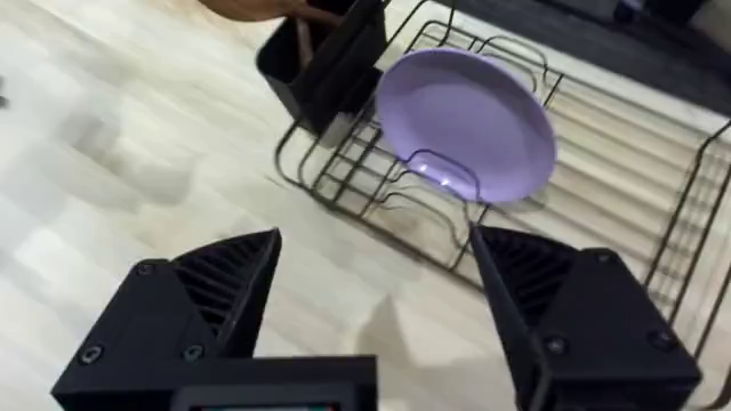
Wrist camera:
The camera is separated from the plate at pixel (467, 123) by 0.39 meters.
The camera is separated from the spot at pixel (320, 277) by 0.44 meters.
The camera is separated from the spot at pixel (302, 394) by 0.10 meters.
